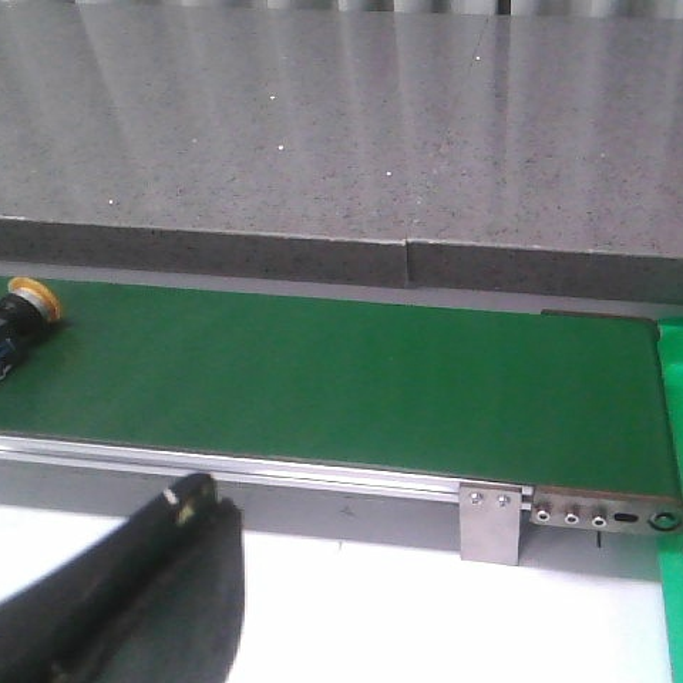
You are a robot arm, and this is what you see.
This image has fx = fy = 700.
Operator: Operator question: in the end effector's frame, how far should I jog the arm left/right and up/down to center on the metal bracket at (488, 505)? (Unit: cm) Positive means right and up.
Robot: 1.9, -15.4
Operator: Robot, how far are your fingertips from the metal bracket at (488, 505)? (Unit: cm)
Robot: 27.2
